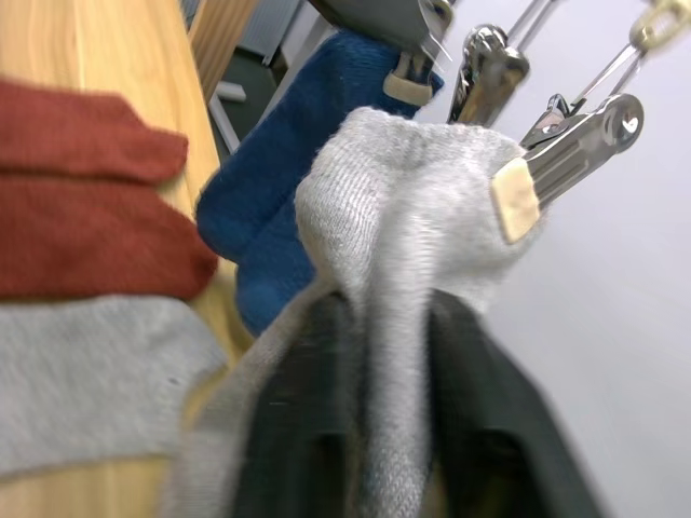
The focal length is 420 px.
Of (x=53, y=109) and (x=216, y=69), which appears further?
(x=216, y=69)

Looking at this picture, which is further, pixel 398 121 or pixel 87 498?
pixel 87 498

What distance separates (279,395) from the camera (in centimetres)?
6.5

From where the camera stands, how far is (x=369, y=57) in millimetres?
152

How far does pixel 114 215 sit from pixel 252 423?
247mm

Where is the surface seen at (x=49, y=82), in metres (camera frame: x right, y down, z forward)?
(-0.217, -0.127, 0.303)

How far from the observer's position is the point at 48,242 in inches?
9.17

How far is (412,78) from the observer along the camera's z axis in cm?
15.6

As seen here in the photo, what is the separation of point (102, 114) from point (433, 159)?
29.7cm

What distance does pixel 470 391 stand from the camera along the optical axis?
64mm

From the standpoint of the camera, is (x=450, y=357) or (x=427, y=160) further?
(x=427, y=160)

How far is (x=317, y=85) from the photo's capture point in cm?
16.6

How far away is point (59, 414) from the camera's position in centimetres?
19.9

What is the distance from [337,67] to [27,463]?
214mm

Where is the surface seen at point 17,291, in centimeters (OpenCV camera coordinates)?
(-16.7, 1.7, 21.1)

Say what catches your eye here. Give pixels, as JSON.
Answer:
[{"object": "blue socks", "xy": [287, 205]}]

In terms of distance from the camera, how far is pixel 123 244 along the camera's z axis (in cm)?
25.8

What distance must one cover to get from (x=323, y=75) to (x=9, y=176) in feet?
0.67
